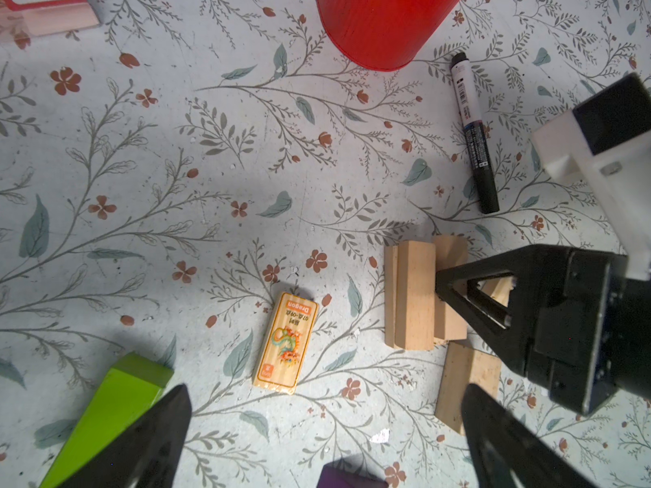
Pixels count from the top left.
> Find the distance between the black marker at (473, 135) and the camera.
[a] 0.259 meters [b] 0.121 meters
a
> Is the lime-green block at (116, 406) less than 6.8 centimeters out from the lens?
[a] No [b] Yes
a
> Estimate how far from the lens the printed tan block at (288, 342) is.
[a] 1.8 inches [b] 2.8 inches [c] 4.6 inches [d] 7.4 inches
d
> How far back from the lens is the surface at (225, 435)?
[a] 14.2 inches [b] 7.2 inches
b
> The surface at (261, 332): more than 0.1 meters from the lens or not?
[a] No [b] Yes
b
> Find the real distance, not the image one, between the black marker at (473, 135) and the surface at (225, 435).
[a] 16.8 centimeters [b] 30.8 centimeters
b
